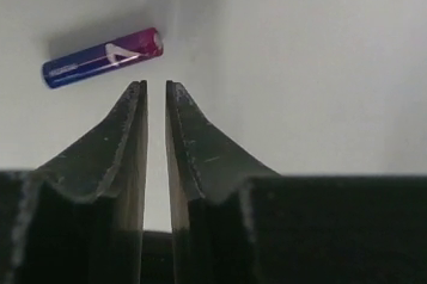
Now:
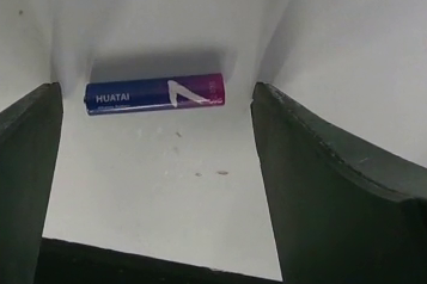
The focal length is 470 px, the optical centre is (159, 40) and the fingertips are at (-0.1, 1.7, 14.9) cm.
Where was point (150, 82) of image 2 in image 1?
[93, 49]
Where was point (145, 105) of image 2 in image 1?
[92, 70]
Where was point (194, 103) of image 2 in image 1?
[132, 59]
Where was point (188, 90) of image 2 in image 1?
[124, 49]
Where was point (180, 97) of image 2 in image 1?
[118, 57]
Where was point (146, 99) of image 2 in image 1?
[91, 65]
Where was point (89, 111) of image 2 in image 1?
[50, 85]
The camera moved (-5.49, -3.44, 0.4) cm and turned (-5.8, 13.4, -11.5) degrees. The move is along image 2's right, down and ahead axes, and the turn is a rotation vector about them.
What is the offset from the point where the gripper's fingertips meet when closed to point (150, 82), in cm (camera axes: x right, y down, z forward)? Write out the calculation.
In image 1: (93, 49)
Lens distortion: small
Corrected for the turn = (93, 49) rotated by (5.8, -13.4, 11.5) degrees = (-21, -25)
Parallax in x = -21 - 150 = -171 px
Pixels from centre = -21 - 159 = -180 px
Depth = (focal length · move right - pixels from centre · move ahead) / parallax = (470 · (-5.49) - (-180) · 0.4) / (-171) = (-2580.3 - (-72)) / (-171) = -2508.3 / (-171) = 14.7 cm
Right of the camera = (x - centre x) · depth / focal length = (150 - 159) · 14.7 / 470 = -0.3 cm
Down from the camera = (y - centre y) · depth / focal length = (82 - 40) · 14.7 / 470 = 1.3 cm
From the fingertips = (right, down, depth) - fingertips = (-0.3, 1.3, 14.7) - (-0.1, 1.7, 14.9) = (-0.2, -0.4, -0.2) cm
Would closing now pinch that exact spot? yes
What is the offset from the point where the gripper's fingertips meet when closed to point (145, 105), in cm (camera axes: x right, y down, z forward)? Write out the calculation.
In image 1: (92, 70)
Lens distortion: small
Corrected for the turn = (92, 70) rotated by (5.8, -13.4, 11.5) degrees = (-26, -4)
Parallax in x = -26 - 145 = -171 px
Pixels from centre = -26 - 159 = -185 px
Depth = (focal length · move right - pixels from centre · move ahead) / parallax = (470 · (-5.49) - (-185) · 0.4) / (-171) = (-2580.3 - (-74)) / (-171) = -2506.3 / (-171) = 14.7 cm
Right of the camera = (x - centre x) · depth / focal length = (145 - 159) · 14.7 / 470 = -0.4 cm
Down from the camera = (y - centre y) · depth / focal length = (105 - 40) · 14.7 / 470 = 2.0 cm
From the fingertips = (right, down, depth) - fingertips = (-0.4, 2.0, 14.7) - (-0.1, 1.7, 14.9) = (-0.3, 0.3, -0.2) cm
Would closing now pinch that exact spot? yes
